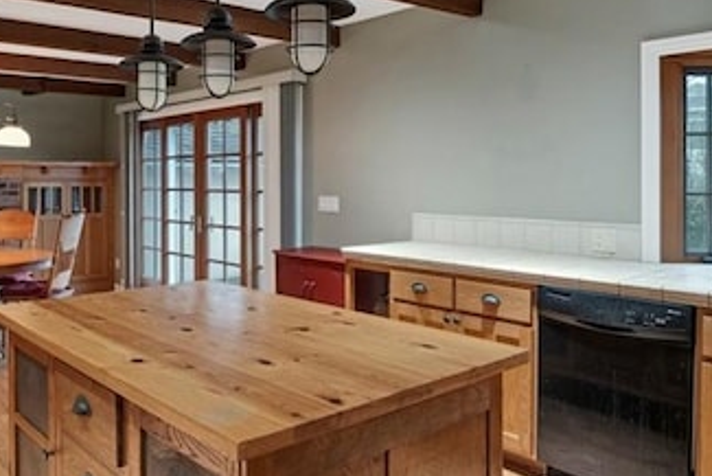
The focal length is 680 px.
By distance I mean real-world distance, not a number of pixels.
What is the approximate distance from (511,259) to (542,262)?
139 mm

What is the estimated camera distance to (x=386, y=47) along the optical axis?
4.30 meters

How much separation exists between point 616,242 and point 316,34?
6.69 ft

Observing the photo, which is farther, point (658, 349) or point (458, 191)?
point (458, 191)

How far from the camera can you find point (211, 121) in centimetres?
563

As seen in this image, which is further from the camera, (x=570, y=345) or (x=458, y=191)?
(x=458, y=191)

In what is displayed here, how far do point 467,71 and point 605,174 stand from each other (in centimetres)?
99

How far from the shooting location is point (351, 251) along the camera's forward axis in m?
3.59

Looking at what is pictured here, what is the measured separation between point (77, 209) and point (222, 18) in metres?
5.38

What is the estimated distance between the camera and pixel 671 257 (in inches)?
127

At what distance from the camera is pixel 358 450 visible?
59.0 inches

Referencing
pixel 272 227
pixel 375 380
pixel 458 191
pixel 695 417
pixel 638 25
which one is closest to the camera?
pixel 375 380

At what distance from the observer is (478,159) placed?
3.87 m

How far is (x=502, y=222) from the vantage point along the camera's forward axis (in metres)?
3.77

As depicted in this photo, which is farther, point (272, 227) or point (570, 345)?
point (272, 227)

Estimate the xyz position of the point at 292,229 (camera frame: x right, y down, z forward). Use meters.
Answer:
(-0.48, -0.07, 4.98)

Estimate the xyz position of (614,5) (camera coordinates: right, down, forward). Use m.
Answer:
(1.21, -1.11, 3.27)

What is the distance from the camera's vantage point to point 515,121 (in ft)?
12.1

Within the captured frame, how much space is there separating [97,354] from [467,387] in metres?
0.94

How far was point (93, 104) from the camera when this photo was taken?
7.40m

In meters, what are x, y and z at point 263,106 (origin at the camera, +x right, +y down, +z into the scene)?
(-0.70, -0.99, 4.99)

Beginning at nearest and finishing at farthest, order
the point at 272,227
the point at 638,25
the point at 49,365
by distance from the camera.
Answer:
the point at 49,365 < the point at 638,25 < the point at 272,227

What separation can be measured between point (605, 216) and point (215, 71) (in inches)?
81.5
